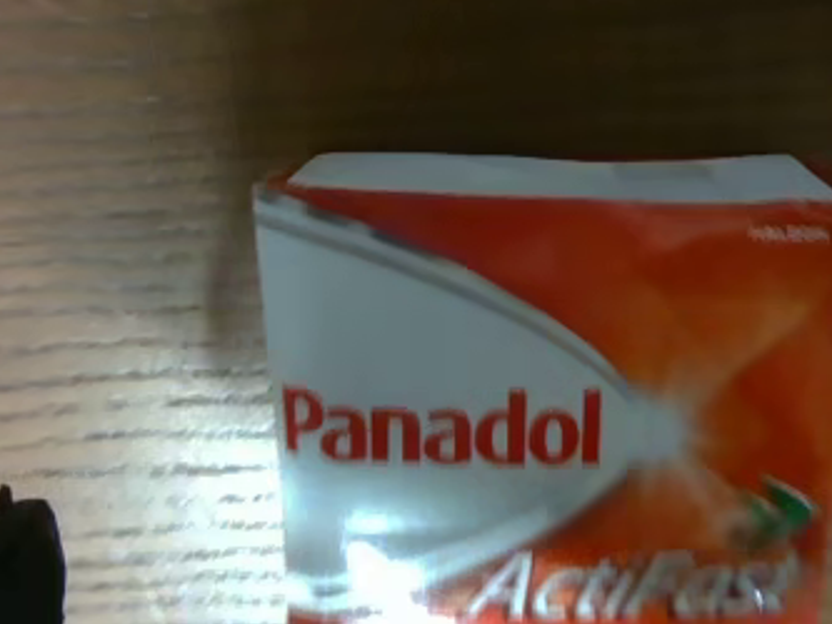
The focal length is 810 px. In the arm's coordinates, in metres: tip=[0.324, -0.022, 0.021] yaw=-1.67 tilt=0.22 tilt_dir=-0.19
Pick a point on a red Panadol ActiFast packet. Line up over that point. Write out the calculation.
Red Panadol ActiFast packet: at (563, 328)
Going straight down, the gripper lands at: (458, 570)
Gap right in the picture ≈ 0.012 m
Gap up in the picture ≈ 0.029 m
Picture right, in the arm's axes = (cos(yaw), sin(yaw)) = (cos(-1.67), sin(-1.67)) = (-0.099, -0.995)
Picture up, in the arm's axes = (-sin(yaw), cos(yaw)) = (0.995, -0.099)
Move = gap right × picture right + gap up × picture up = 0.012 × (-0.099, -0.995) + 0.029 × (0.995, -0.099) = (0.028, -0.015) m
Target = tip + move = (0.324, -0.022) + (0.028, -0.015) = (0.352, -0.037) m
Length of the move = √(0.028² + (-0.015)²) = 0.032 m
Lined up before the move (within 0.02 m)? 0.032 ≥ 0.02, so no
